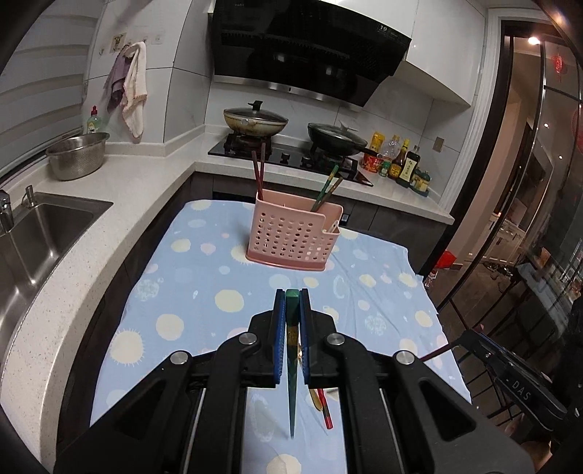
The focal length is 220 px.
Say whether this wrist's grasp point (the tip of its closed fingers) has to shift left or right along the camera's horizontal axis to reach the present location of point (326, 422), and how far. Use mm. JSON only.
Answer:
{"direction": "right", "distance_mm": 49}

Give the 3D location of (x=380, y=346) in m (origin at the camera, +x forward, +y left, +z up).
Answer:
(0.369, -0.170, -0.212)

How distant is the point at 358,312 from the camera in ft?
1.422

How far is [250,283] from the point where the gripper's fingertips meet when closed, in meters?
0.319

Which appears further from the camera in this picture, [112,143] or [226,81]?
[226,81]

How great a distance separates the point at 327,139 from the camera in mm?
991

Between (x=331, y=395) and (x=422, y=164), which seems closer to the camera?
(x=331, y=395)

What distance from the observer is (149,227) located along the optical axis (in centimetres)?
46.5

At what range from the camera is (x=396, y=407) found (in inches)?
1.77

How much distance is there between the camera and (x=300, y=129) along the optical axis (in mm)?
1270

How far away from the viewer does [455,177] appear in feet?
3.275

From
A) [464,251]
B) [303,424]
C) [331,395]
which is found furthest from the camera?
[464,251]

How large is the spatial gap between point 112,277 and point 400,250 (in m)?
0.780

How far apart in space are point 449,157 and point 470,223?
1286 mm

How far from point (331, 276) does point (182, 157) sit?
69.8cm

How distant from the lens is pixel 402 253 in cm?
66.9

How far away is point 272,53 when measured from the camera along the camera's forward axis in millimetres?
855

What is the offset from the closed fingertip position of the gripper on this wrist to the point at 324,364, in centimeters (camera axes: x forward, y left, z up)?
(-6.5, -1.1, -0.8)

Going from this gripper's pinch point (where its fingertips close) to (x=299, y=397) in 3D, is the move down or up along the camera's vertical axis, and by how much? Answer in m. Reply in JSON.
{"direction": "down", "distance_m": 0.200}

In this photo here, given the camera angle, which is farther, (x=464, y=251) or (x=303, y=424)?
(x=464, y=251)

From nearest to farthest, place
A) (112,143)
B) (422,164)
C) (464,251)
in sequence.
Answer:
1. (112,143)
2. (422,164)
3. (464,251)

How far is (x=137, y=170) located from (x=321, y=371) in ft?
2.612

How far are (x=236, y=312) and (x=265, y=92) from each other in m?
1.239

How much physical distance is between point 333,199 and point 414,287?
50.3 centimetres

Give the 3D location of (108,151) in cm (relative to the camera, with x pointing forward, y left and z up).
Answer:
(65.8, 77.5, 36.1)

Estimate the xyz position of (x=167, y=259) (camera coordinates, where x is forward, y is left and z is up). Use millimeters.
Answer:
(412, 259, -48)

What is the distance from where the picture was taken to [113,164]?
0.597m
